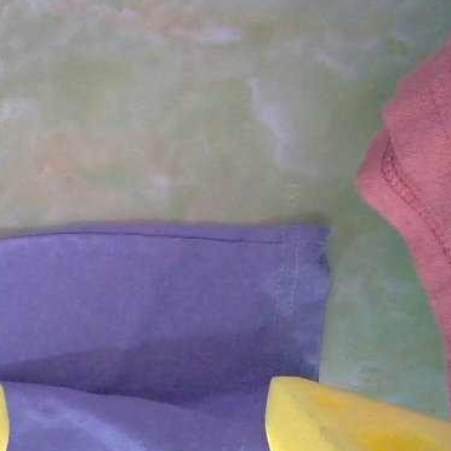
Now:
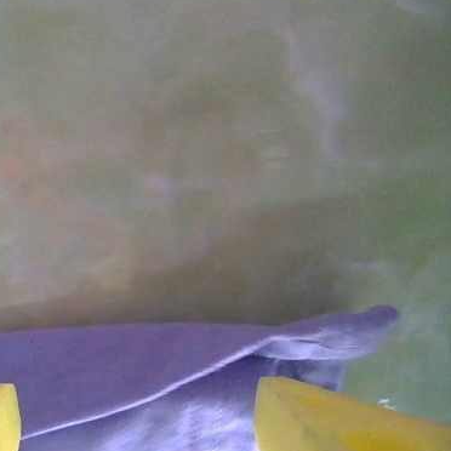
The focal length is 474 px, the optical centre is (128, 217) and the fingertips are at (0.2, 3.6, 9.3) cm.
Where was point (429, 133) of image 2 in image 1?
[350, 152]
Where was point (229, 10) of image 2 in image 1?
[213, 65]
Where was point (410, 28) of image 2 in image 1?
[335, 80]
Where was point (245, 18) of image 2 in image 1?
[224, 71]
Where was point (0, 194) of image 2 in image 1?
[51, 184]
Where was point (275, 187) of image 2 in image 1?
[242, 185]
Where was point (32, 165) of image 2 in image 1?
[74, 165]
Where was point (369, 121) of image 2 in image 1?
[307, 142]
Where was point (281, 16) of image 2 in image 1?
[248, 70]
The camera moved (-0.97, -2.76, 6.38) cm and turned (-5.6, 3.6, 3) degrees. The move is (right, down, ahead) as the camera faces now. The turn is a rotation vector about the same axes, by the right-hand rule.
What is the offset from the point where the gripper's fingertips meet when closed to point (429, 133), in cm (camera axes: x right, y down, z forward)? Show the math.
Same point in image 1: (350, 152)
Lens distortion: small
Without the rotation = (350, 152) rotated by (5.6, -3.6, -3) degrees = (314, 96)
Parallax in x = 314 - 429 = -115 px
Pixels from centre = 314 - 128 = 186 px
Depth = (focal length * move right - pixels from centre * move ahead) / parallax = (474 * (-0.97) - 186 * 6.38) / (-115) = (-459.78 - 1186.68) / (-115) = -1646.46 / (-115) = 14.3 cm
Right of the camera = (x - centre x) * depth / focal length = (429 - 128) * 14.3 / 474 = 9.1 cm
Down from the camera = (y - centre y) * depth / focal length = (133 - 217) * 14.3 / 474 = -2.5 cm
Offset = (right, down, depth) - fingertips = (9.1, -2.5, 14.3) - (0.2, 3.6, 9.3) = (8.9, -6.1, 5.0) cm
Between the fingers? no
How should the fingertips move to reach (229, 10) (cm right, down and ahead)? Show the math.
Same point in image 1: (213, 65)
Lens distortion: small
Without the rotation = (213, 65) rotated by (5.6, -3.6, -3) degrees = (176, 10)
Parallax in x = 176 - 229 = -53 px
Pixels from centre = 176 - 128 = 48 px
Depth = (focal length * move right - pixels from centre * move ahead) / parallax = (474 * (-0.97) - 48 * 6.38) / (-53) = (-459.78 - 306.24) / (-53) = -766.02 / (-53) = 14.5 cm
Right of the camera = (x - centre x) * depth / focal length = (229 - 128) * 14.5 / 474 = 3.1 cm
Down from the camera = (y - centre y) * depth / focal length = (10 - 217) * 14.5 / 474 = -6.3 cm
Offset = (right, down, depth) - fingertips = (3.1, -6.3, 14.5) - (0.2, 3.6, 9.3) = (2.9, -9.9, 5.2) cm
Between the fingers? no
